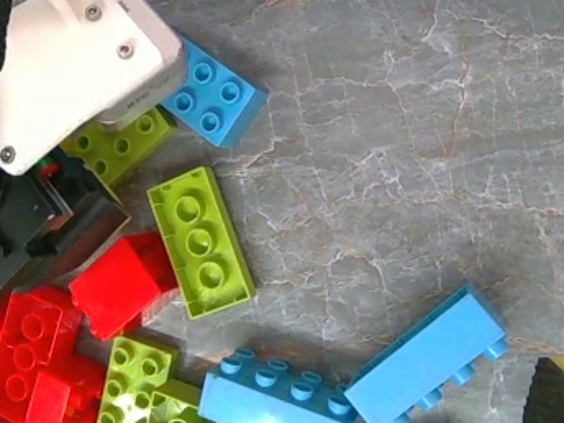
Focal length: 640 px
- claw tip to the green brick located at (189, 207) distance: 21.1 cm
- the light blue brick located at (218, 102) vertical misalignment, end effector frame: down: 3.6 cm
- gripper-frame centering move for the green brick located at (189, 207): left: 2.5 cm; down: 8.6 cm
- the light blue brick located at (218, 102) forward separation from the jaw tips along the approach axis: 20.0 cm
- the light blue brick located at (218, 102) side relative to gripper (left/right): left
